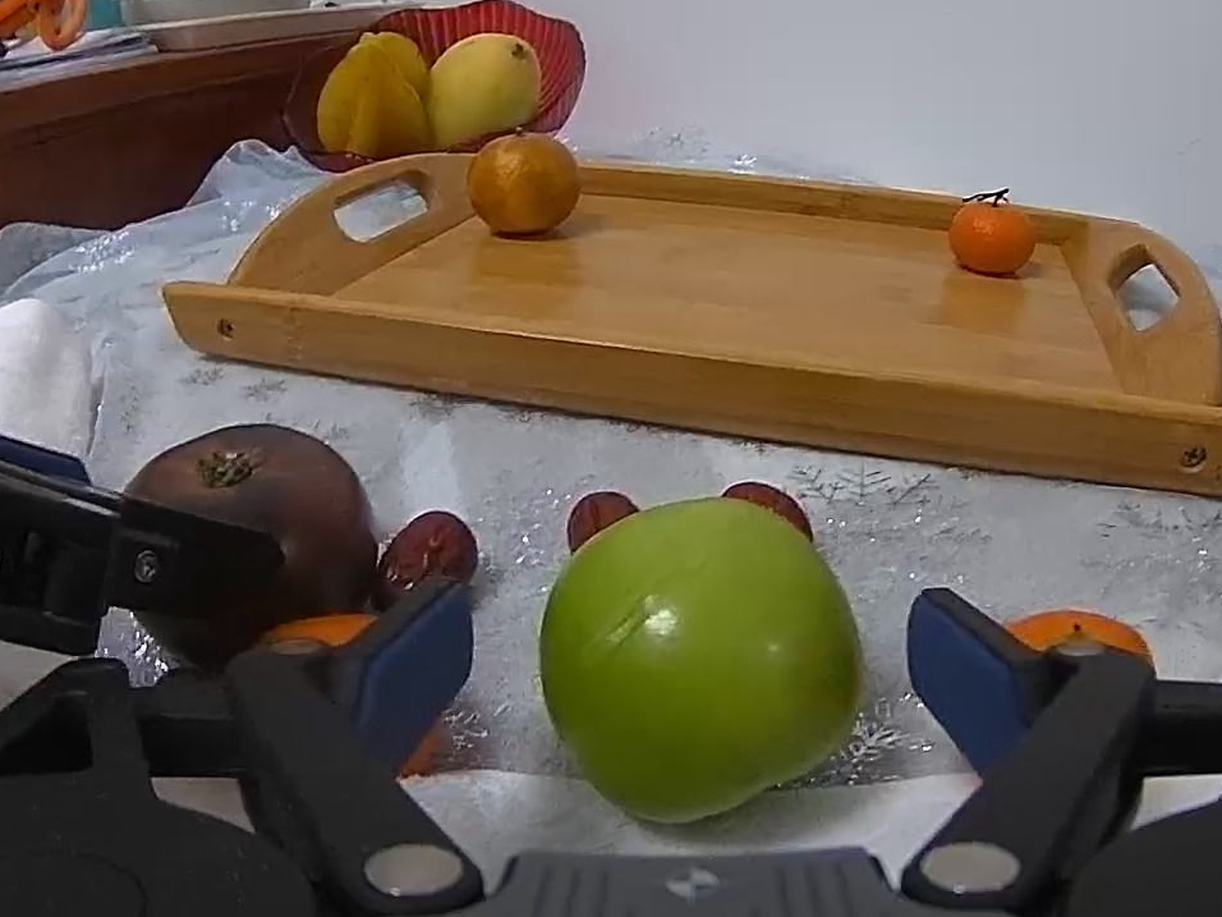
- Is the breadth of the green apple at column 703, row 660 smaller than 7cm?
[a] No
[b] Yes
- b
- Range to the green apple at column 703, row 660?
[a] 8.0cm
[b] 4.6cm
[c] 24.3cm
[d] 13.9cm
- d
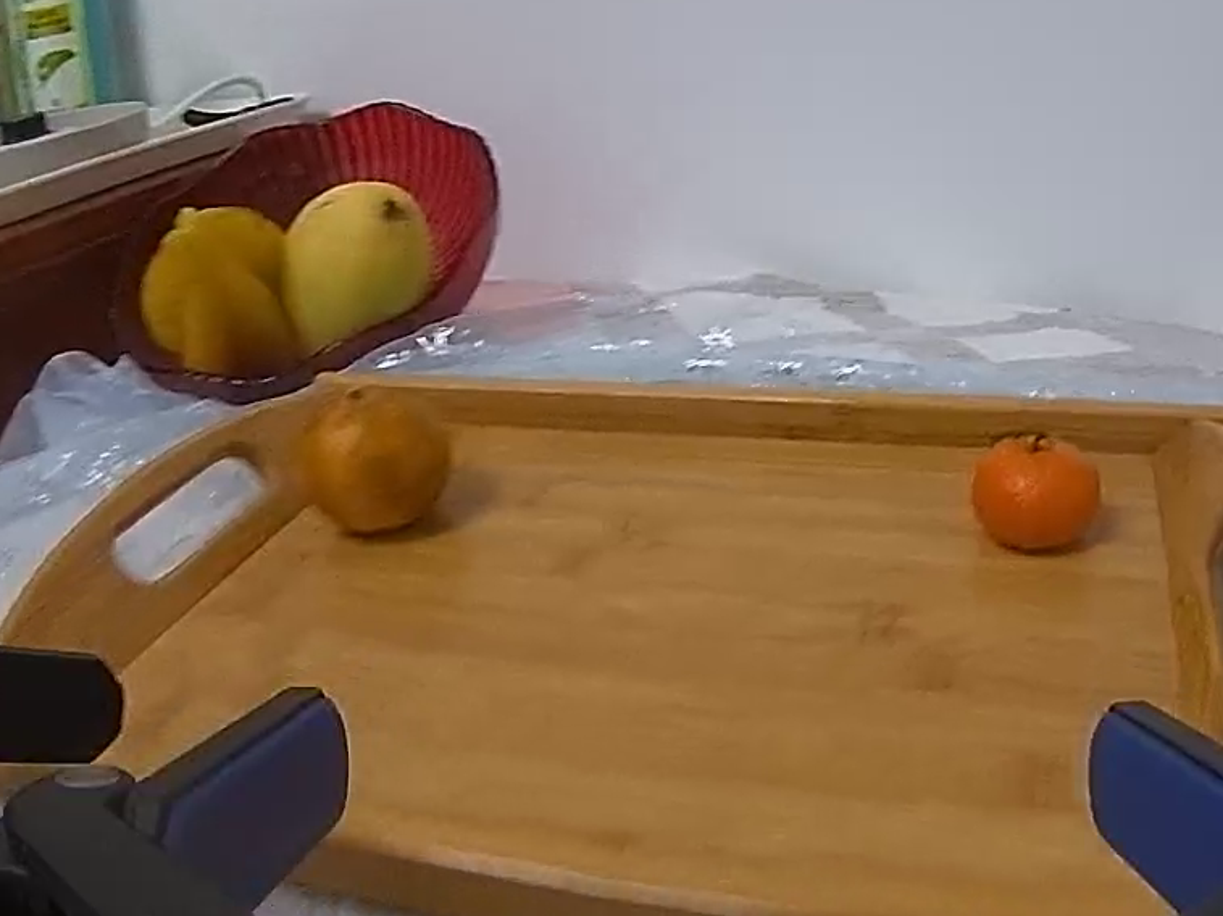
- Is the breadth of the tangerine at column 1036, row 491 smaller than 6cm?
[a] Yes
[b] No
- a
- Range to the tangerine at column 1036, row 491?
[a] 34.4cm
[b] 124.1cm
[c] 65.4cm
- a
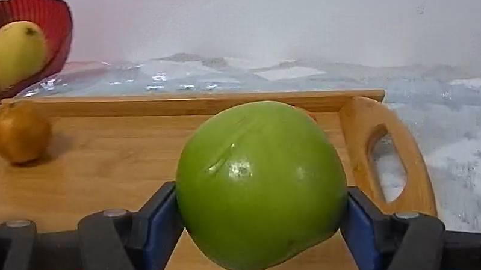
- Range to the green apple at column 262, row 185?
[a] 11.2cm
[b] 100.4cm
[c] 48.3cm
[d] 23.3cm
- a
